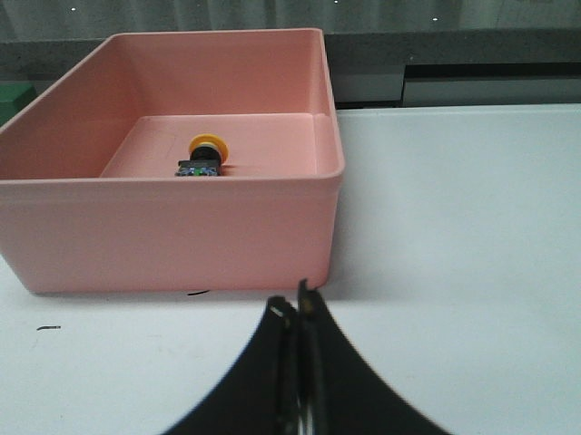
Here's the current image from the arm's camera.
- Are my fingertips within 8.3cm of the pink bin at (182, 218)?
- Nope
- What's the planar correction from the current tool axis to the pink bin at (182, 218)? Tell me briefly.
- Shift 6.9cm left and 3.3cm down.
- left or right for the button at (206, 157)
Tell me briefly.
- The button at (206, 157) lies to the gripper's left.
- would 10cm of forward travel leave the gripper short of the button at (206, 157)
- Yep
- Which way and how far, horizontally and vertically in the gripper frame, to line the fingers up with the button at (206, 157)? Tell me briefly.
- Shift 8.2cm left and 3.3cm down.
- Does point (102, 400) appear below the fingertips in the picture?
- Yep.
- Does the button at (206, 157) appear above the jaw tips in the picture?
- Yep.
